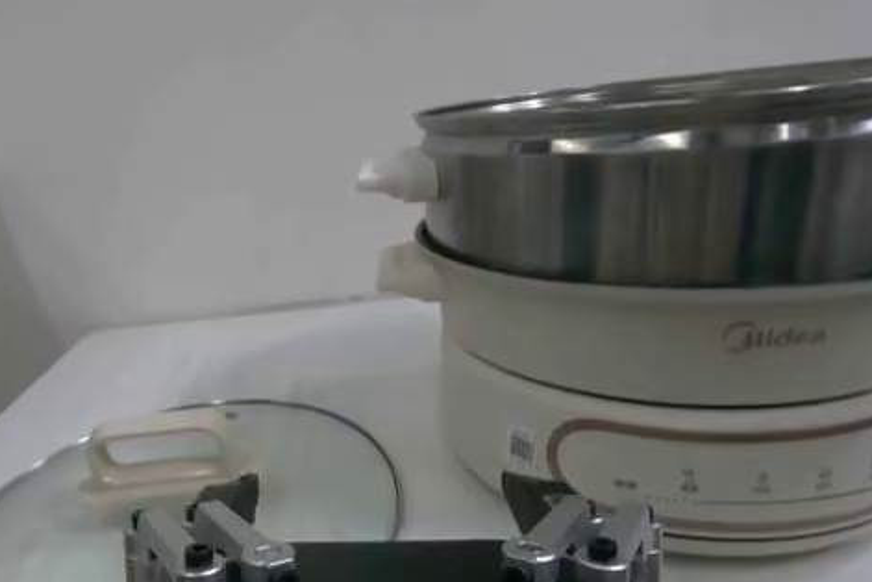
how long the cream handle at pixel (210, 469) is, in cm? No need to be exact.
I'd put the cream handle at pixel (210, 469) at 9cm.
